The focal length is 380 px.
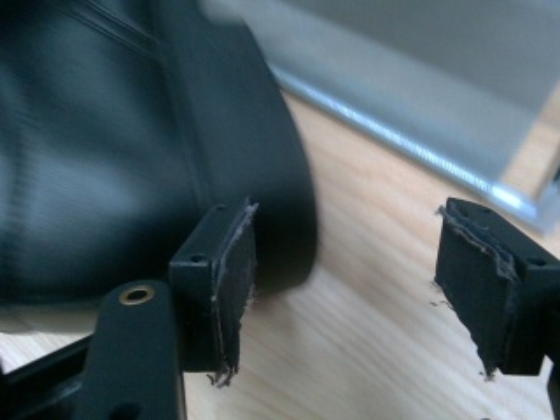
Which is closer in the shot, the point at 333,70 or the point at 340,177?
the point at 340,177

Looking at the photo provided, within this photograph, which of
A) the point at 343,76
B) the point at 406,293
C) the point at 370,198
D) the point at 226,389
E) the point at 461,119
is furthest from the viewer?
the point at 343,76

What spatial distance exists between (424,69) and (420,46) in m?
0.026

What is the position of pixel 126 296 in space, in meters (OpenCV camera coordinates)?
(-0.026, 0.015, 0.068)

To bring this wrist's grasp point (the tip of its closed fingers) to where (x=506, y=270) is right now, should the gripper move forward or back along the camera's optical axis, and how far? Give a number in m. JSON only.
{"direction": "back", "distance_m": 0.040}

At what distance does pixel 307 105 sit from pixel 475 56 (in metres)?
0.130

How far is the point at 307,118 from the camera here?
0.228 metres

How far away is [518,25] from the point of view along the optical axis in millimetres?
280

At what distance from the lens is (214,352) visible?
0.238ft

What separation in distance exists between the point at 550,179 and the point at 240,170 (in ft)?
0.596

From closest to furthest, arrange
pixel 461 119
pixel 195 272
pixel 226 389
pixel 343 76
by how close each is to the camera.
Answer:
pixel 195 272 < pixel 226 389 < pixel 461 119 < pixel 343 76

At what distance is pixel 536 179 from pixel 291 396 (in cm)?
17.4

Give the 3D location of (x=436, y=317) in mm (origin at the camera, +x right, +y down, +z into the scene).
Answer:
(69, 47, 162)

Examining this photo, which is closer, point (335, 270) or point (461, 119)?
point (335, 270)

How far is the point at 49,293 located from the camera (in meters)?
0.098

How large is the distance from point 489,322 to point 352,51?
22.5 cm

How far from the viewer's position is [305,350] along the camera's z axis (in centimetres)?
15.5

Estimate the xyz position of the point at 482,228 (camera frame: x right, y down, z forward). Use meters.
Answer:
(0.046, 0.004, 0.082)

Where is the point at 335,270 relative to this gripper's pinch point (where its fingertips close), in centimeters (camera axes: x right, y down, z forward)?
(0.8, 1.9, 6.3)

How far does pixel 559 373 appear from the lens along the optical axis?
64mm

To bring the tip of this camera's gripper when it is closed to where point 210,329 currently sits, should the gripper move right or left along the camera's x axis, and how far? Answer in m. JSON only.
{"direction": "left", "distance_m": 0.030}

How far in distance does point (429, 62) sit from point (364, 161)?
102 millimetres

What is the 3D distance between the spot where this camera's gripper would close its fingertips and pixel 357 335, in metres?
0.066

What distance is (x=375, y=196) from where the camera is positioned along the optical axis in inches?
7.75

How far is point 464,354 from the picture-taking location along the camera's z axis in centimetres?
15.3

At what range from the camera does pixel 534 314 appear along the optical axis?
0.068 meters

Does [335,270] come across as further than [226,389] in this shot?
Yes
